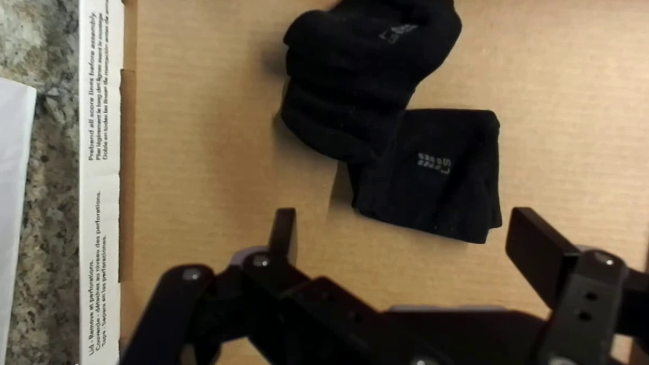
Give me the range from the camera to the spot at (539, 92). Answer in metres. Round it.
0.26 metres

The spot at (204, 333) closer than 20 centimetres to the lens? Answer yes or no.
Yes

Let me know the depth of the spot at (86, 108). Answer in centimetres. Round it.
24 centimetres

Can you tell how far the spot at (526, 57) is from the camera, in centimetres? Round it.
26 centimetres

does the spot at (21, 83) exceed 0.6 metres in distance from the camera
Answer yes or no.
No

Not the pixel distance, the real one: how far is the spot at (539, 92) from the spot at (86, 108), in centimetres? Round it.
29 centimetres

